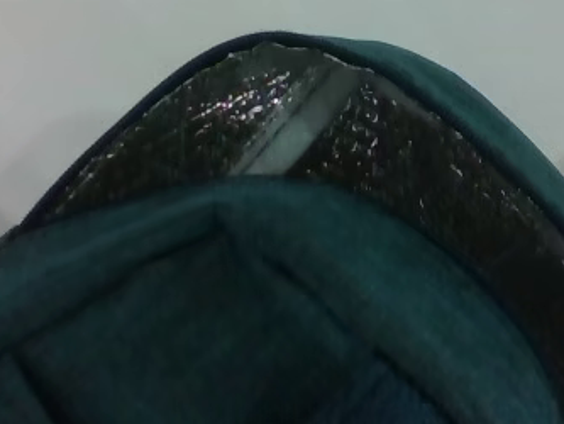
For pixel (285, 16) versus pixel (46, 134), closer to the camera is pixel (46, 134).
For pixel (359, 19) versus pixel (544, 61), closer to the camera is pixel (359, 19).
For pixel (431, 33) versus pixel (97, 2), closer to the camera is pixel (97, 2).
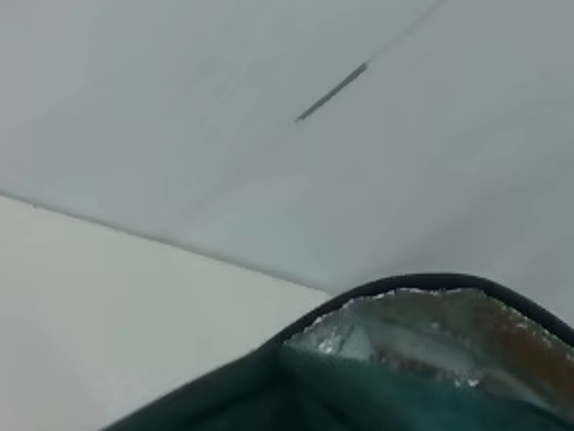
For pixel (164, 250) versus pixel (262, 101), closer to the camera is pixel (262, 101).
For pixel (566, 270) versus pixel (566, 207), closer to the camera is pixel (566, 207).
